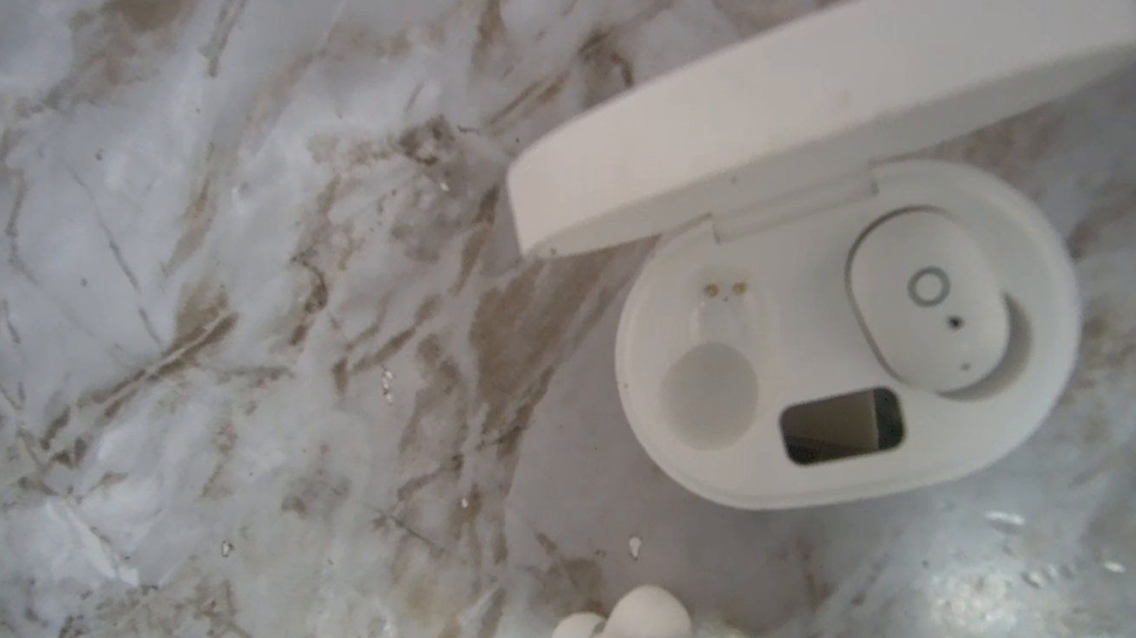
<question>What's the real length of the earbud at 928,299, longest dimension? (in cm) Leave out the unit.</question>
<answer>2.2</answer>
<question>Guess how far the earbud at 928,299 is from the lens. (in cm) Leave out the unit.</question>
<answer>6.9</answer>
